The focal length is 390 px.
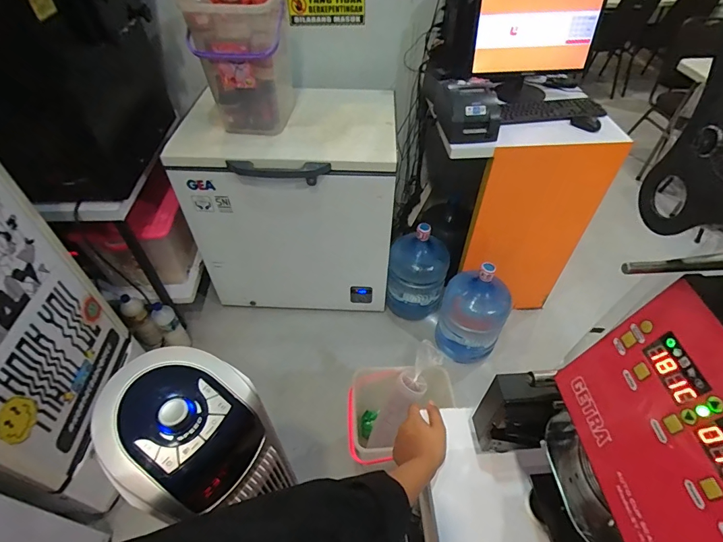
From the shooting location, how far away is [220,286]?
1.845 m

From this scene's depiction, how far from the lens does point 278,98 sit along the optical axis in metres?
1.357

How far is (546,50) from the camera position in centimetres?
142.5

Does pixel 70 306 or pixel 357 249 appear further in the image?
pixel 357 249

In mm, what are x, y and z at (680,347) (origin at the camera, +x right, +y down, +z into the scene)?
(251, 60, 307)

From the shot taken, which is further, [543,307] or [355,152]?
[543,307]

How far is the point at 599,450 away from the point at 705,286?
172 mm

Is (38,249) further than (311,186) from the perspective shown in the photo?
No

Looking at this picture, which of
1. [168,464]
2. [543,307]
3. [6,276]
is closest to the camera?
[168,464]

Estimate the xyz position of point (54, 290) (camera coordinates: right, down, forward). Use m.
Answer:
(-0.885, 0.057, 1.125)

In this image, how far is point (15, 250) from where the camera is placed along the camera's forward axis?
101.9 cm

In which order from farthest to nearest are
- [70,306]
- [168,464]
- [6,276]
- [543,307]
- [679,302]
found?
[543,307] → [70,306] → [6,276] → [168,464] → [679,302]

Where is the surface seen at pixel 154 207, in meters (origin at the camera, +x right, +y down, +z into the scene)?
(-0.822, -0.253, 1.553)

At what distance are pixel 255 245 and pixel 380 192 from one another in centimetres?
62.9

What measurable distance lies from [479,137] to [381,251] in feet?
1.896

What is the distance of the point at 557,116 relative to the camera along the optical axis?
4.569 feet

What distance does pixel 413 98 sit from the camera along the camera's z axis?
176.4 cm

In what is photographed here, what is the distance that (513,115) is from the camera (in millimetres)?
1407

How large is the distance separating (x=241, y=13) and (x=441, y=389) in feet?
4.352

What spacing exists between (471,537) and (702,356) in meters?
0.413

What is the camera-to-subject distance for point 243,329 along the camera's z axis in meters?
1.860

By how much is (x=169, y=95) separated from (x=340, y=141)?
2.938ft

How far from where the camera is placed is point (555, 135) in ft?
4.294
